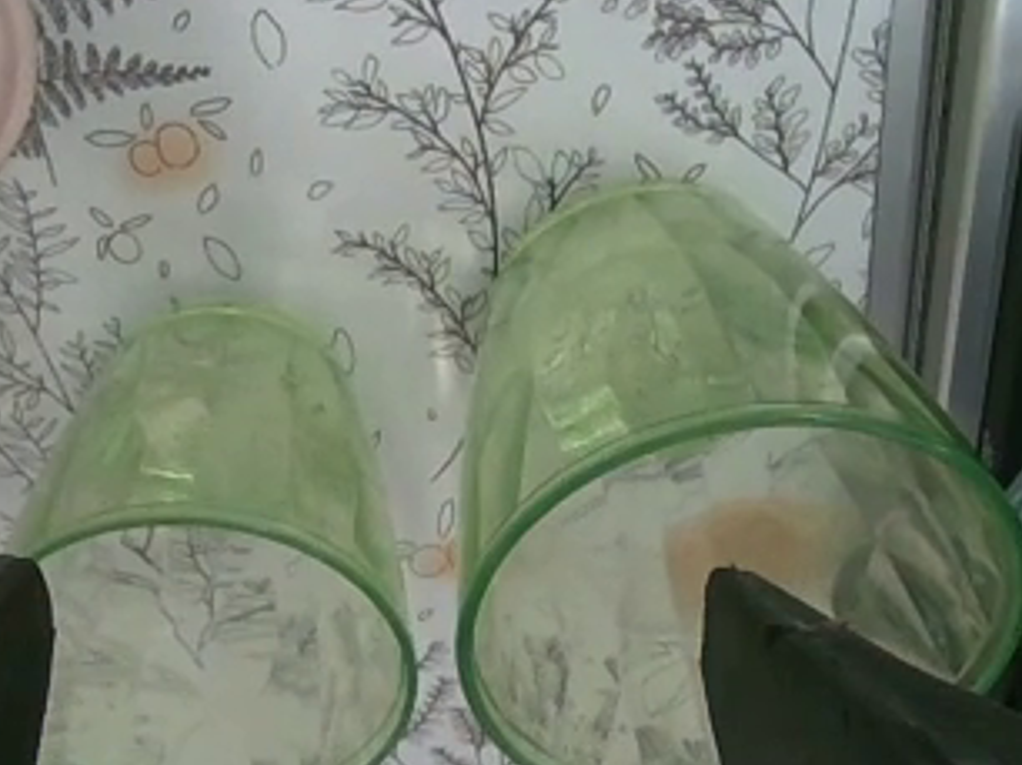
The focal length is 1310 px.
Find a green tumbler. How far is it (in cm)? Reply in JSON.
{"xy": [689, 409], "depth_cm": 17.2}
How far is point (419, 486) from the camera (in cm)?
29.2
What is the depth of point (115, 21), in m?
0.228
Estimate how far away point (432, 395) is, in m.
0.277
